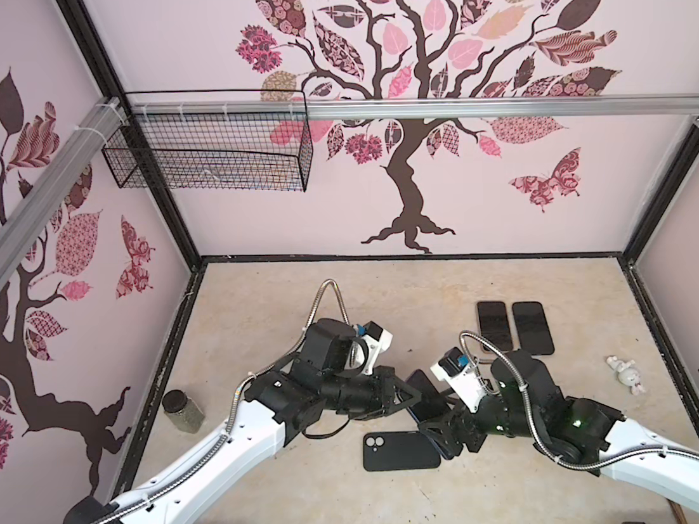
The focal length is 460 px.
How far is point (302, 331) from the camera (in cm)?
107.5
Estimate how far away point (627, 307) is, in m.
1.136
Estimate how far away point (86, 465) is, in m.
0.845
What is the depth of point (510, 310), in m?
1.118
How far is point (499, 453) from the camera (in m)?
0.903
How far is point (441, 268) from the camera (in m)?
1.232
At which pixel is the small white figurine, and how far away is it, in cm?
(628, 375), 97.9 cm
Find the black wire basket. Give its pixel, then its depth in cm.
(170, 139), 96.7 cm
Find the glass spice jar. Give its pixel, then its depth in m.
(181, 409), 0.863 m
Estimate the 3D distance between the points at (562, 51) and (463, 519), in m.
0.899
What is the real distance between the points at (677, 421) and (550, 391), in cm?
54.6
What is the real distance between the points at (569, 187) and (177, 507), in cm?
107.4
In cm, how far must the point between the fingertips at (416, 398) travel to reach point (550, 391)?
23.1
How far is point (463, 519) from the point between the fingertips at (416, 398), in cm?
26.3
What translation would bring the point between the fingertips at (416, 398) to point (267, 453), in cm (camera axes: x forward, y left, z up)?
-22.2, 18.2, -1.6
